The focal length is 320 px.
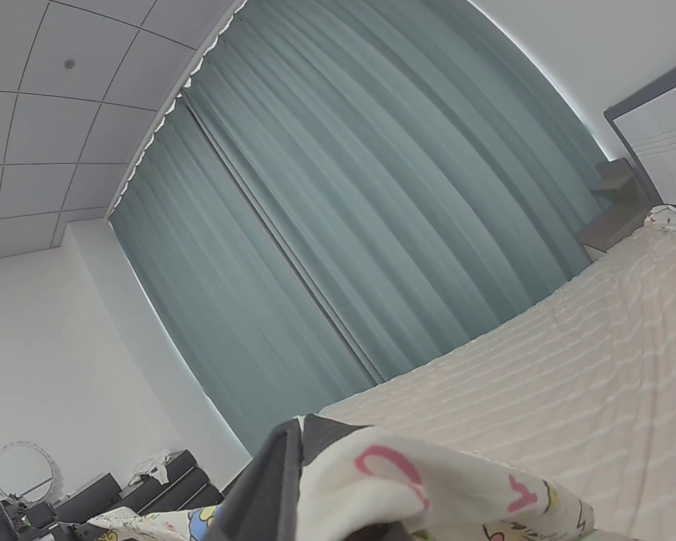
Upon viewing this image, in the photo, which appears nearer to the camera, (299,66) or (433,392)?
(433,392)

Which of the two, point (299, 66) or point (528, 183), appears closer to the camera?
point (528, 183)

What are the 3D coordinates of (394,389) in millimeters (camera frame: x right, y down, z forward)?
(272, 550, 1423)

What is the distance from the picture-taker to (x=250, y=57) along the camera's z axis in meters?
1.79

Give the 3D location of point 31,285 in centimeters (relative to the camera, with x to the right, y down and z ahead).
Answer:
(-281.1, 17.1, 210.1)

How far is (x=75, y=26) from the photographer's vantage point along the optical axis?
1.07 m

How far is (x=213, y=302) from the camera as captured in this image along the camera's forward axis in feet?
7.73

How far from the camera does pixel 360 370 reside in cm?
198.3

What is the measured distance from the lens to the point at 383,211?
172.3 cm

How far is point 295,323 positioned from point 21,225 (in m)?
2.55

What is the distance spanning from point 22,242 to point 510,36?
396.0cm

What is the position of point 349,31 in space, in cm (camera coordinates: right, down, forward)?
(10.0, -135.4, 153.3)

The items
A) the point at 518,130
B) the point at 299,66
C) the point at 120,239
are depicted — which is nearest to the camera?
the point at 518,130

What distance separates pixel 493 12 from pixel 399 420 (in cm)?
184.3

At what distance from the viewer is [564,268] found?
1.44 m

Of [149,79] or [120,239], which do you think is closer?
[149,79]

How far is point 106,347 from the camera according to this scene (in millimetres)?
2419

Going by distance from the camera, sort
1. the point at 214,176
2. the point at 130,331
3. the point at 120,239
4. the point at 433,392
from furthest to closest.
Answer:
the point at 120,239
the point at 130,331
the point at 214,176
the point at 433,392

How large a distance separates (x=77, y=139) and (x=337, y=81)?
6.322 feet

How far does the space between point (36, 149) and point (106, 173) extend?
743mm

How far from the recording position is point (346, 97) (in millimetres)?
1640

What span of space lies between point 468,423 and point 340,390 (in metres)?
1.33

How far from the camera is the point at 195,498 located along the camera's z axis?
2040 millimetres
